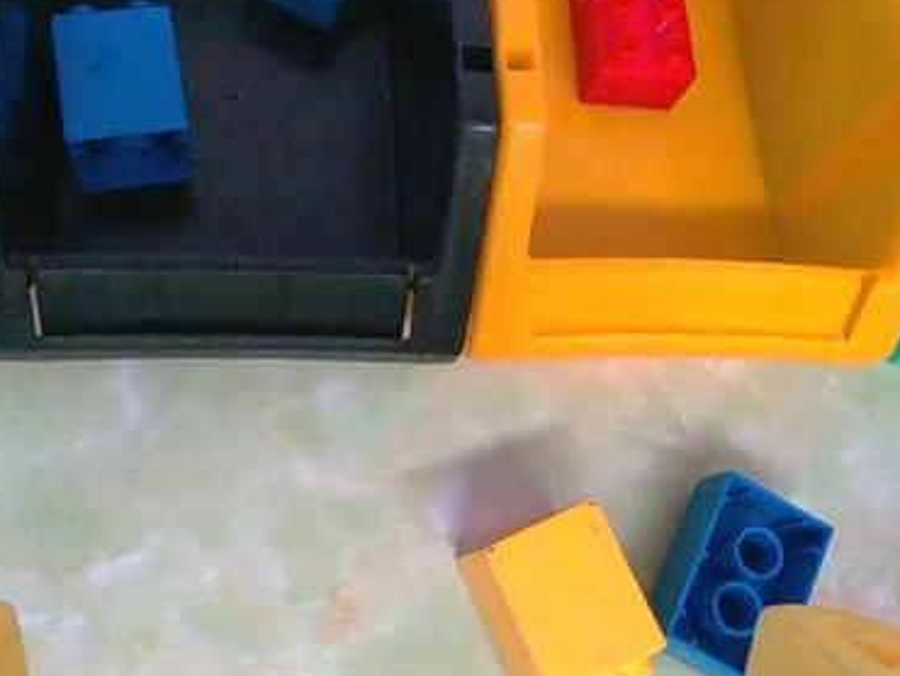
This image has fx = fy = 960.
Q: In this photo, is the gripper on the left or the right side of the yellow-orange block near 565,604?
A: left
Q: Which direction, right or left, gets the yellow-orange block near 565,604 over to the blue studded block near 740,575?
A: right
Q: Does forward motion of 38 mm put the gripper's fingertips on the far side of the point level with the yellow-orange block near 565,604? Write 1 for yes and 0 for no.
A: 0
